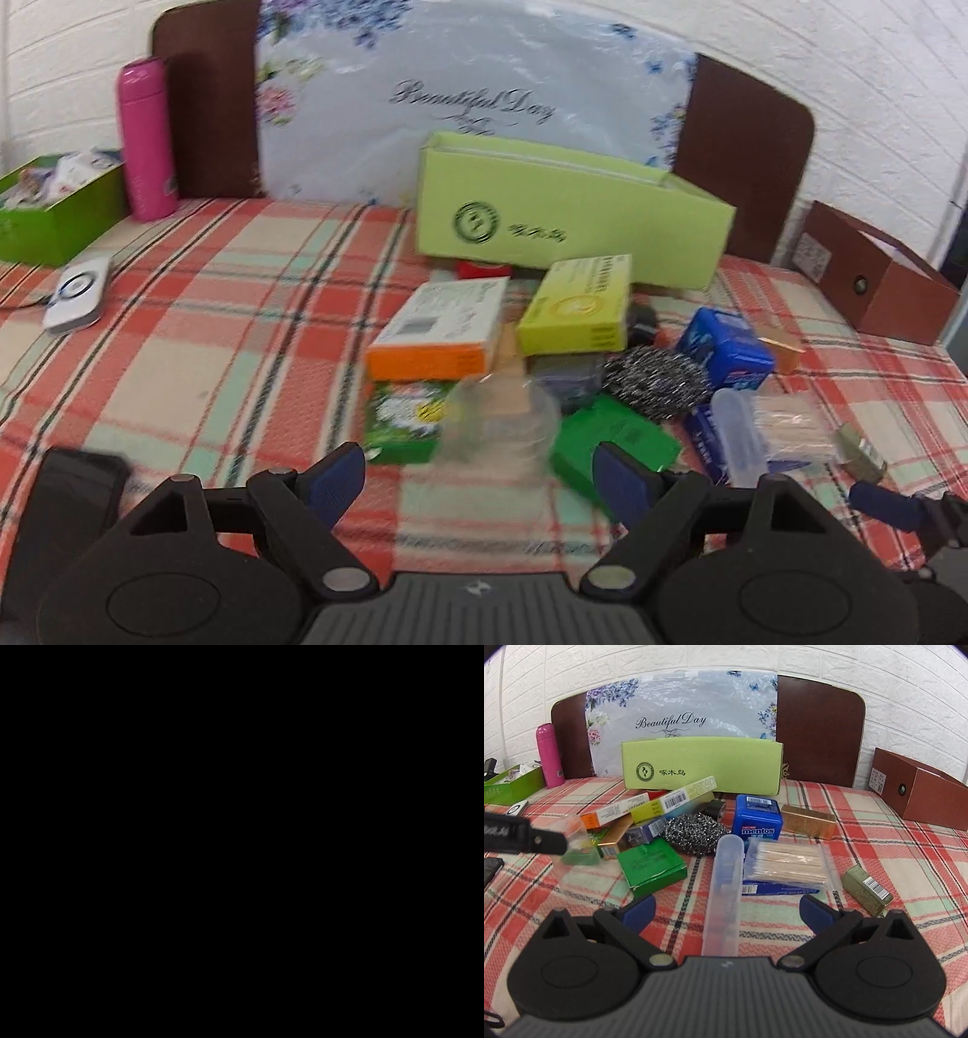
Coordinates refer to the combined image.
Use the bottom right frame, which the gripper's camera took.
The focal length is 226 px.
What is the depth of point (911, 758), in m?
0.431
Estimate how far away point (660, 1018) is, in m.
0.035
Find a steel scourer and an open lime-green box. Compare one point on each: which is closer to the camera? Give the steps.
Steel scourer: at (696, 834), depth ≈ 24.4 cm
Open lime-green box: at (700, 766), depth ≈ 34.9 cm
Compare the depths: 24.4 < 34.9
Answer: steel scourer
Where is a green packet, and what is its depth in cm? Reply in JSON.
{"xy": [650, 865], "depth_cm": 21.9}
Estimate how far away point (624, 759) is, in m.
0.353
